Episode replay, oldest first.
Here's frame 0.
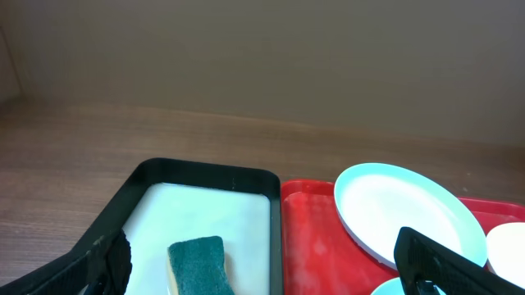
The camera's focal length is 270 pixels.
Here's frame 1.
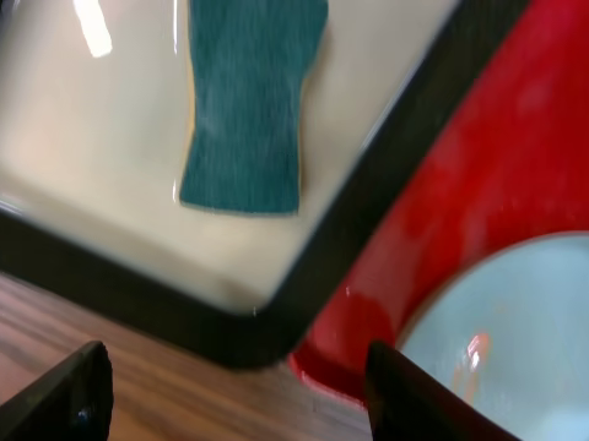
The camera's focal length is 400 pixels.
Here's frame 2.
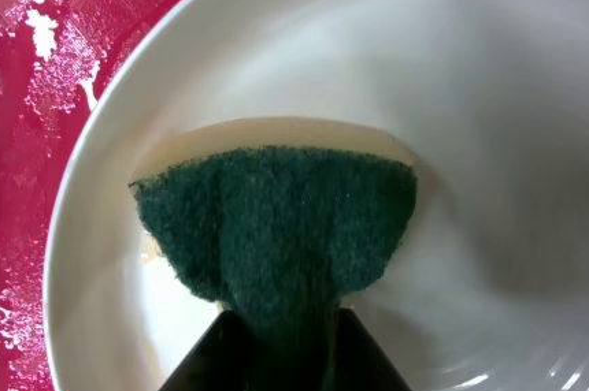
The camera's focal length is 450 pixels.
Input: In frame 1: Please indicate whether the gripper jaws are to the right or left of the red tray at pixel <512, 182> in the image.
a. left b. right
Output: a
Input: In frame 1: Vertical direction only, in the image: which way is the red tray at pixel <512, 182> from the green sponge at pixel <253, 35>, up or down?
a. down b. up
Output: a
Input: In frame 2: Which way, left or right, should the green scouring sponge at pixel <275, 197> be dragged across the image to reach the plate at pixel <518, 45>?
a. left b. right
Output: b
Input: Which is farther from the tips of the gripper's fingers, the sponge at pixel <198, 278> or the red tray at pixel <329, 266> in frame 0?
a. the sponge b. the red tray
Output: b
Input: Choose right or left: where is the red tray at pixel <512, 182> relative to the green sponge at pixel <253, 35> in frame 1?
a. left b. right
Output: b
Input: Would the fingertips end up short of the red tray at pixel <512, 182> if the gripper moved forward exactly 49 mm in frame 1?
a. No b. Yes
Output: b
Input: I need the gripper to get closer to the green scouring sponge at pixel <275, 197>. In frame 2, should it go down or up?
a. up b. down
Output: a
